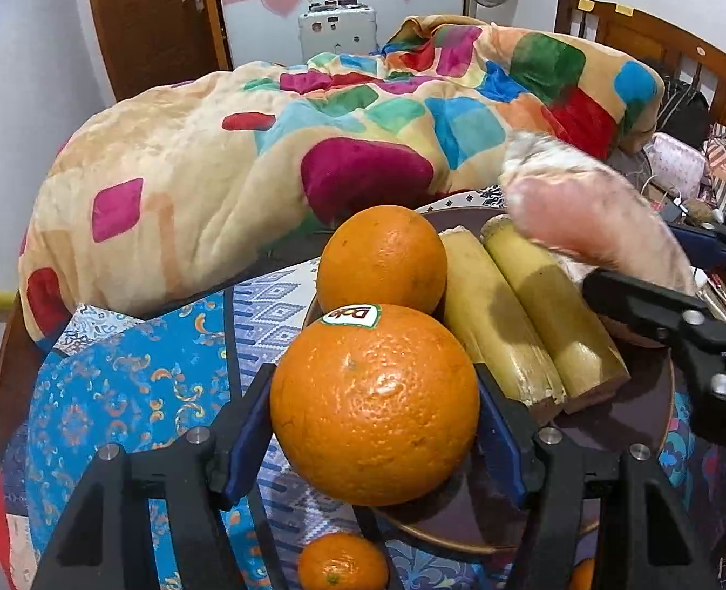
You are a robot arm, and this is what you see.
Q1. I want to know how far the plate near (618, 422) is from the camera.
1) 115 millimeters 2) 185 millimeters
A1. 1

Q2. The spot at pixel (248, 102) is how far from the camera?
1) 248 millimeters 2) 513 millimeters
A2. 2

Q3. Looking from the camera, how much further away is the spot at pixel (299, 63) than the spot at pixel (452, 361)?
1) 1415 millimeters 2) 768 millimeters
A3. 1

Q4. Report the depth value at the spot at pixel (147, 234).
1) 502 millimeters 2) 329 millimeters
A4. 2

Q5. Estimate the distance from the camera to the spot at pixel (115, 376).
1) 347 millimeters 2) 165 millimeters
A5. 2

